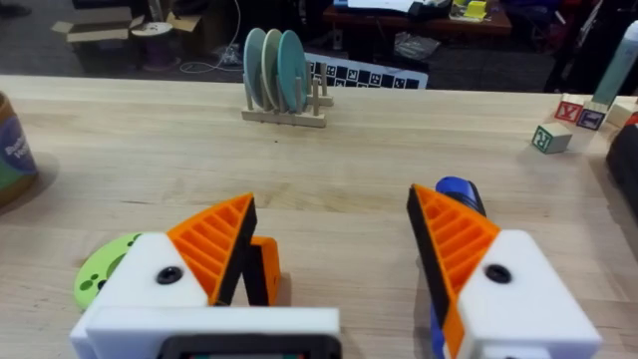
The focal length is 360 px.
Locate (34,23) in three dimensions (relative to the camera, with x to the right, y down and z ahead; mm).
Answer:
(-3188, -1664, 4010)

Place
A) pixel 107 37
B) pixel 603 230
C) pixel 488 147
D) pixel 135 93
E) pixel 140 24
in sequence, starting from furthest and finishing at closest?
pixel 140 24, pixel 107 37, pixel 135 93, pixel 488 147, pixel 603 230

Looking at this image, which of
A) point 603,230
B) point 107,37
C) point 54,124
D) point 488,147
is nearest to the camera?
point 603,230

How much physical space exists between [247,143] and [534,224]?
36.5cm

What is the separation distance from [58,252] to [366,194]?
0.323 metres

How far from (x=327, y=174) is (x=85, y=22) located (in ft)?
11.479

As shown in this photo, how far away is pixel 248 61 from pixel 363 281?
1.105 ft

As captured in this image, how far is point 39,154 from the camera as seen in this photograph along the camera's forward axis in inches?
19.11

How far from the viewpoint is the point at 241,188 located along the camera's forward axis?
17.06 inches

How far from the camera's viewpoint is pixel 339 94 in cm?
62.6

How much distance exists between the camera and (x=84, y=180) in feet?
1.448

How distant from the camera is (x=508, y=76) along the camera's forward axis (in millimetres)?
2908

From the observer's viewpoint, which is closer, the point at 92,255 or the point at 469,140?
the point at 92,255

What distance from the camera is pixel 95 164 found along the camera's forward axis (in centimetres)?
46.8

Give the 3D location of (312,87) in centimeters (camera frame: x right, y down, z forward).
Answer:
(-1.5, -12.3, 51.6)

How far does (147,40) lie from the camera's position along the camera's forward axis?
296.0 centimetres

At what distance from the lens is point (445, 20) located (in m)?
1.346

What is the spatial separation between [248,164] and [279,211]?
3.88 inches

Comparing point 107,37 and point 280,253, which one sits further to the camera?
point 107,37

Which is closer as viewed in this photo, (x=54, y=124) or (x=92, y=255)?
(x=92, y=255)

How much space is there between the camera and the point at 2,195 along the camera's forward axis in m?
0.400

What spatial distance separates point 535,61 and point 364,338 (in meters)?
3.588

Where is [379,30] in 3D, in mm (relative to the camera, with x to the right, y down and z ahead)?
(220, -566, 1435)
